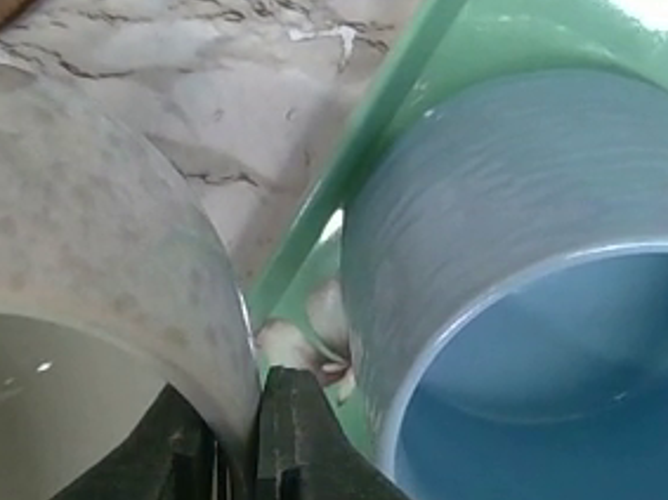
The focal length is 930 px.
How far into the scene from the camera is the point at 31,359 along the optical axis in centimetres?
16.1

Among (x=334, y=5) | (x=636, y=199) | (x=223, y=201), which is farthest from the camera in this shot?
(x=223, y=201)

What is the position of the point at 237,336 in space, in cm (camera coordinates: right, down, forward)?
(-1.3, 1.2, 12.5)

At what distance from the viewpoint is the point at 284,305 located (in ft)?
0.830

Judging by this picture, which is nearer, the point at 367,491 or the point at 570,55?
the point at 367,491

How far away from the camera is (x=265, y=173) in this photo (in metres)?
0.240

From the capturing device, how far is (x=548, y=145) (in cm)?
18.6

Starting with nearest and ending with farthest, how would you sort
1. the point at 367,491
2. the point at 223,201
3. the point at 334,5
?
1. the point at 367,491
2. the point at 334,5
3. the point at 223,201

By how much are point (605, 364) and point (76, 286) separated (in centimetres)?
18.3

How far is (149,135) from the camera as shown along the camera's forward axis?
23.5 centimetres

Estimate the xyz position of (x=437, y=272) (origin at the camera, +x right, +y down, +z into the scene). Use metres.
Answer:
(0.019, 0.004, 0.170)

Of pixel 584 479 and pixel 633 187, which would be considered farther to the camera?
pixel 584 479

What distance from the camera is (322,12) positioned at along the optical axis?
0.222m

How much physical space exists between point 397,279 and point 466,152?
3.4 cm

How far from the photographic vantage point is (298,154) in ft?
0.781

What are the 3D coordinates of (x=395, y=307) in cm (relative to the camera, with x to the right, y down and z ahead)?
(1.2, 1.1, 17.9)

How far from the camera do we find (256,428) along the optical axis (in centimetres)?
12.2

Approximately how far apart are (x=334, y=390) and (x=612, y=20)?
0.122 meters

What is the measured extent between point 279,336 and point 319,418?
14.2 cm

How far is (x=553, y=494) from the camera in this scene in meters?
0.225

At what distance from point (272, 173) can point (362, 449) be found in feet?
0.289

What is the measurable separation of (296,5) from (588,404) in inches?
5.16
